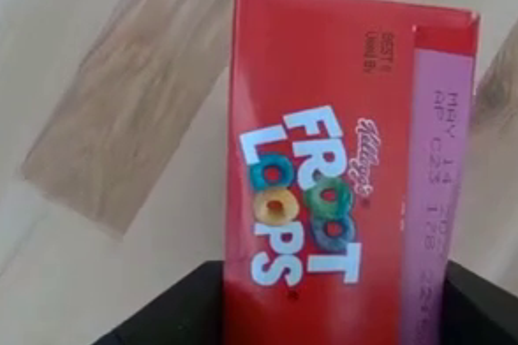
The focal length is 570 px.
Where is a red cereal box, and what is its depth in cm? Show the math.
Position in the image: (353, 66)
Endpoints: (227, 195), (452, 211)
Apparent size = √((452 − 227)² + (211 − 195)²) = 226 px
Actual size ≈ 3.7 cm
Distance from the camera = focal length × actual size ÷ apparent size = 570 × 3.7 ÷ 226 = 9.3 cm
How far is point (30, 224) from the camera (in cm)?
21.4
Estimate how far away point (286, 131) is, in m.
0.091
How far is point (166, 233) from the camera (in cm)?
21.7
